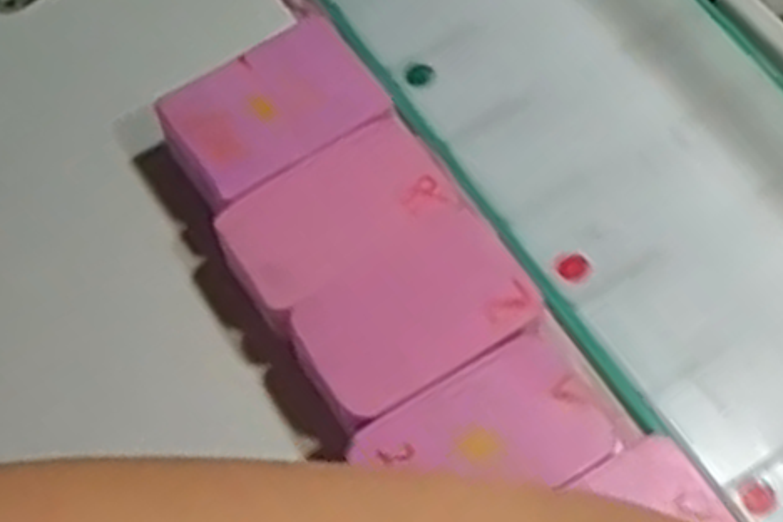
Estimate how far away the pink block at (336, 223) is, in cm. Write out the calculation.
Endpoints: (239, 283), (424, 145)
Actual size ≈ 7.6 cm
Size in the image = √((424 - 239)² + (283 - 145)²) = 231 px
Focal length ≈ 1230 px
Depth = focal length × actual size / size in the image = 1230 × 7.6 / 231 = 40.5 cm
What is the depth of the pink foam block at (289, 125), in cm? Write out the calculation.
Endpoints: (178, 161), (358, 58)
Actual size ≈ 7.2 cm
Size in the image = √((358 - 178)² + (161 - 58)²) = 207 px
Depth = focal length × actual size / size in the image = 1230 × 7.2 / 207 = 42.8 cm
